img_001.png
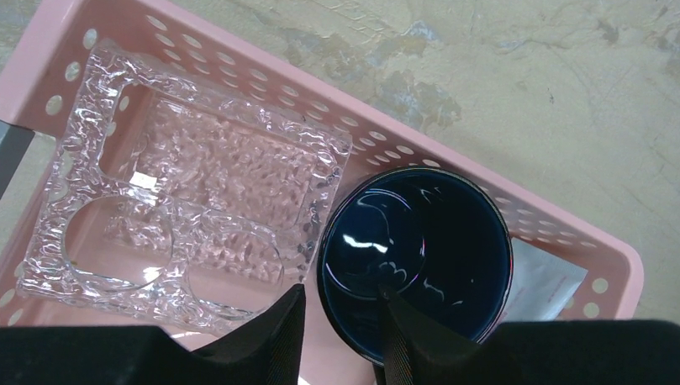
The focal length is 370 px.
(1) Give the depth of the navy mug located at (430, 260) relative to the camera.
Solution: Looks like 21.7 cm.
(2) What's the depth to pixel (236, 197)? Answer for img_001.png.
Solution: The camera is 22.1 cm from pixel (236, 197).
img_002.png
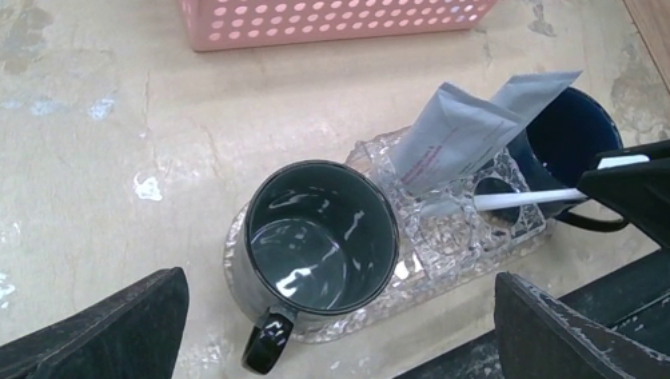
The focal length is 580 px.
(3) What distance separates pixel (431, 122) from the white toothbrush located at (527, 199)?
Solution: Around 10.6 cm.
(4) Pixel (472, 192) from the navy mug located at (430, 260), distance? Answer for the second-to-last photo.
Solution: roughly 6.8 cm
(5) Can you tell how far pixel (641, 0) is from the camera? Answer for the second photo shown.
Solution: It's about 63.6 cm away.
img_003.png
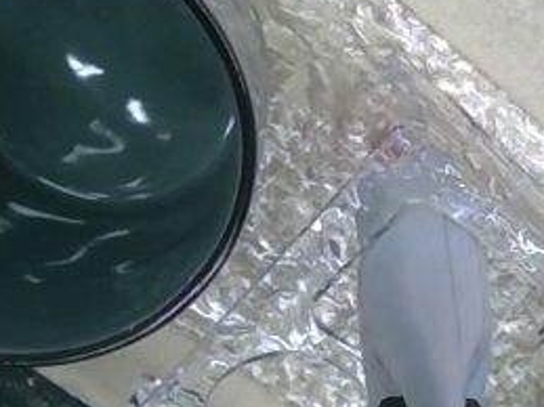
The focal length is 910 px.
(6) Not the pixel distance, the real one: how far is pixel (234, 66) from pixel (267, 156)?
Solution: Looks like 10.1 cm.
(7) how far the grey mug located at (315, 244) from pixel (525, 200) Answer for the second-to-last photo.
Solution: ~14.5 cm
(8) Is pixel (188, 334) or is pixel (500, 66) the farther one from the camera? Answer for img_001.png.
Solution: Pixel (500, 66) sits farther back.
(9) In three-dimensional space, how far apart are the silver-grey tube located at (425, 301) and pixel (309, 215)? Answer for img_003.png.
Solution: It comes to 12.3 cm.
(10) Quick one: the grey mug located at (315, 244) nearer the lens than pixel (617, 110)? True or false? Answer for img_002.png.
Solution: True
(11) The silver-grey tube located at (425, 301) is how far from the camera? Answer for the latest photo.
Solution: I'd estimate 15.1 cm.
